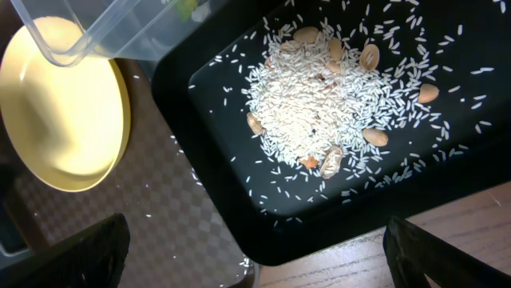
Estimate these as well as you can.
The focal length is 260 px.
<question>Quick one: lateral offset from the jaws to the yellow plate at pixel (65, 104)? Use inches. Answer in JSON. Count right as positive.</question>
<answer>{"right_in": -8.6}</answer>
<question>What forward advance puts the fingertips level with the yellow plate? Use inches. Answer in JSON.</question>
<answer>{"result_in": 8.5}</answer>
